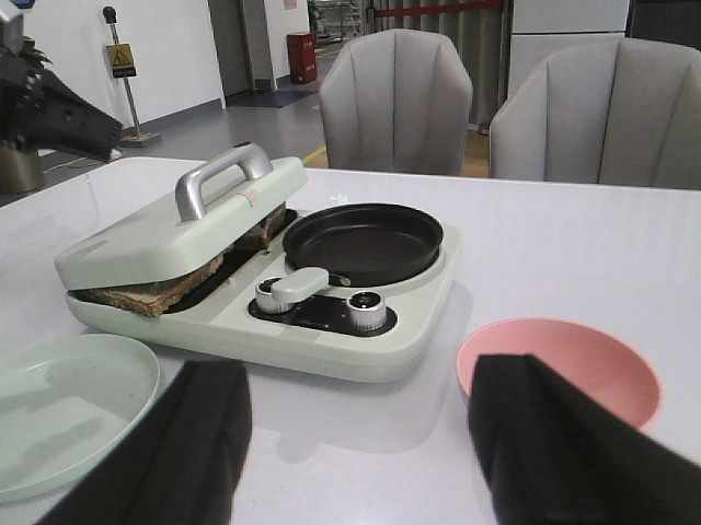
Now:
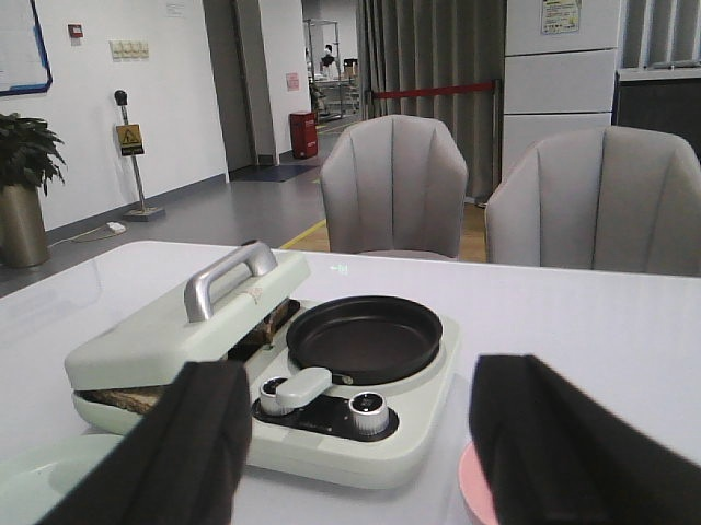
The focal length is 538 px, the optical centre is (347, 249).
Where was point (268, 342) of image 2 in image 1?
[265, 248]
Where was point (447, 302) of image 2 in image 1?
[448, 214]
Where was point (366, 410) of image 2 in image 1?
[364, 307]
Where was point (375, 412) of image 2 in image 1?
[373, 309]
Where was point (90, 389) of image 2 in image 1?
[82, 289]
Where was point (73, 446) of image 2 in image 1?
[70, 346]
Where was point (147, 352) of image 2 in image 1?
[139, 250]
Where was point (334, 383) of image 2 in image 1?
[332, 284]
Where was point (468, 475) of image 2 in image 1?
[465, 367]
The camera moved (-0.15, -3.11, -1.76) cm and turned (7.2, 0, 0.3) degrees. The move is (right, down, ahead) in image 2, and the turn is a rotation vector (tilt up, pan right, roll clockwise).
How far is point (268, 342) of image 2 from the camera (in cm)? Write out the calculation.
In image 1: (265, 248)
Lens distortion: small
With the camera's turn undone = (265, 248) rotated by (-7.2, 0, -0.3) degrees = (265, 316)
Shift in y = 316 − 342 = -26 px
Pixels from centre = 316 − 249 = 67 px
Depth = (focal length × move down − pixels from centre × move ahead) / shift = (538 × (-3.11) − 67 × (-1.76)) / (-26) = (-1673.18 − (-117.92)) / (-26) = -1555.26 / (-26) = 59.8 cm
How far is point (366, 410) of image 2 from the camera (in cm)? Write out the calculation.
In image 1: (364, 307)
Lens distortion: small
With the camera's turn undone = (364, 307) rotated by (-7.2, 0, -0.3) degrees = (365, 377)
Shift in y = 377 − 410 = -33 px
Pixels from centre = 377 − 249 = 128 px
Depth = (focal length × move down − pixels from centre × move ahead) / shift = (538 × (-3.11) − 128 × (-1.76)) / (-33) = (-1673.18 − (-225.28)) / (-33) = -1447.9 / (-33) = 43.9 cm
